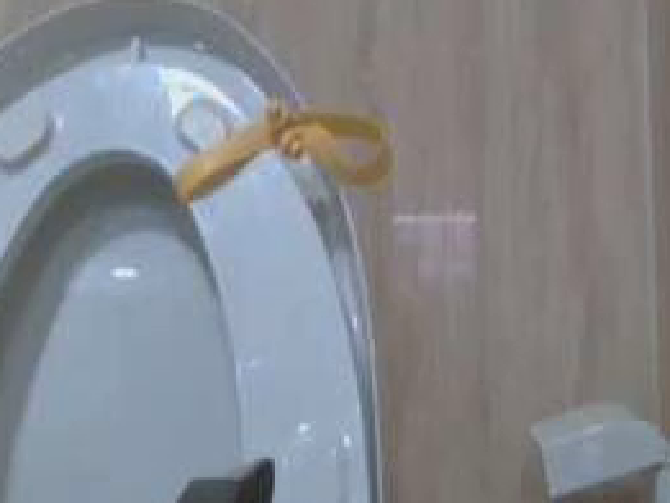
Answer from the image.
Q1. Depth of the surface at column 234, row 422 from the viewer, in cm? A rough figure will do. Don't use digits.
A1. sixty centimetres

Q2. Can the camera see the lid right now?
A2. yes

Q3. What is the distance between the surface at column 150, row 224 and the surface at column 85, row 419, measured point to point, in cm? A rough figure will do. Don't use digits.
A3. eleven centimetres

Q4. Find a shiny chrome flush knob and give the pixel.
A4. can't see any shiny chrome flush knob

